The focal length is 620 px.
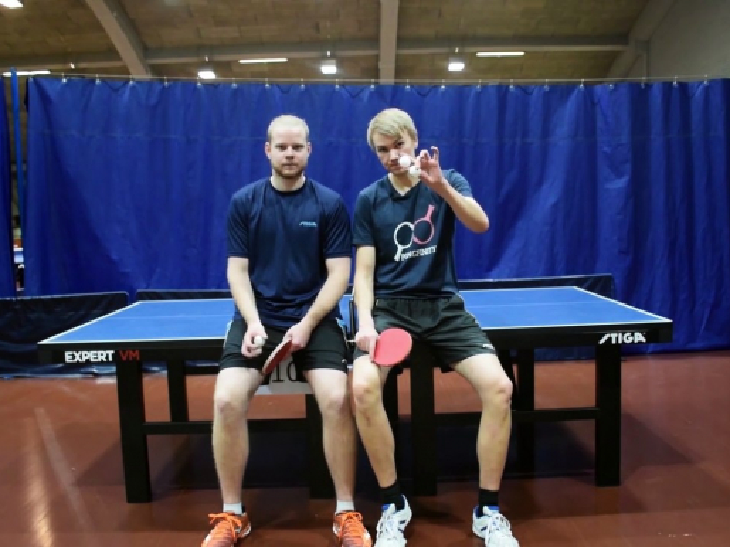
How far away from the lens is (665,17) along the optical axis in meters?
9.41

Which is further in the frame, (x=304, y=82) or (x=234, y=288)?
(x=304, y=82)

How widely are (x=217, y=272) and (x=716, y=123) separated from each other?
14.7 ft

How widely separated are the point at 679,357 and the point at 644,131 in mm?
1968

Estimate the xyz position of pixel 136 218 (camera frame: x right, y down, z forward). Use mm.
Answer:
(-1917, -458, 5231)

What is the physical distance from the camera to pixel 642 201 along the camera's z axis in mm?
5366

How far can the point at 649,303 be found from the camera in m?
5.42

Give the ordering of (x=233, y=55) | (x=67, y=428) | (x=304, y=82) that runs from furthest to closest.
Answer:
(x=233, y=55)
(x=304, y=82)
(x=67, y=428)

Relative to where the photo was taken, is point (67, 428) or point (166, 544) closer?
point (166, 544)

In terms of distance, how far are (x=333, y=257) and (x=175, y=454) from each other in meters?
1.64

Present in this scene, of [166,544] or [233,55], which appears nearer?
[166,544]

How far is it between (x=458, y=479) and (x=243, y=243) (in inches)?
60.5

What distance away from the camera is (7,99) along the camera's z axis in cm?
517

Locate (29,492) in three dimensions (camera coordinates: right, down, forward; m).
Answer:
(-1.60, 1.05, 2.98)

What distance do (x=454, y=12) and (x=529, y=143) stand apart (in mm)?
4864

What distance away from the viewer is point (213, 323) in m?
3.08

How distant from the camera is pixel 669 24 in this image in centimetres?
933

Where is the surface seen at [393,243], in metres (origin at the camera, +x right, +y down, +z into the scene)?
(0.12, -0.13, 2.68)

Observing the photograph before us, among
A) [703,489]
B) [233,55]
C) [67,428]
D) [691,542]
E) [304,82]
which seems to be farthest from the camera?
[233,55]

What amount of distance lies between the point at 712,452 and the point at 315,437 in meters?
2.06

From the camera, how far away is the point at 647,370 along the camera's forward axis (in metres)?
4.90

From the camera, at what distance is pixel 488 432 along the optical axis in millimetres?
2417

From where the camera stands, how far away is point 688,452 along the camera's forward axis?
10.5 feet
